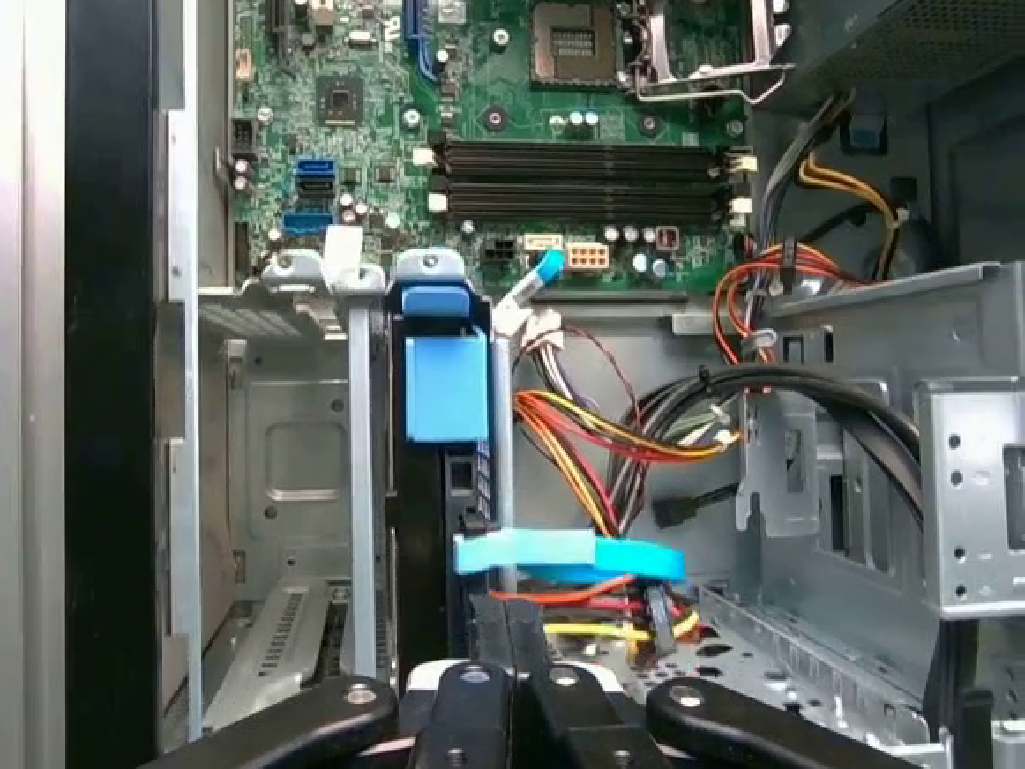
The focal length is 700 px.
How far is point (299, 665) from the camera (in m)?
0.217
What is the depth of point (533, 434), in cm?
27.8
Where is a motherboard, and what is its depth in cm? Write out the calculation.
Position in the image: (431, 82)
Edges: (233, 110), (745, 110)
Apparent size = 745 - 233 = 512 px
Actual size ≈ 24.1 cm
Depth = focal length · actual size / apparent size = 700 · 24.1 / 512 = 32.9 cm
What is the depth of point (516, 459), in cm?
33.6
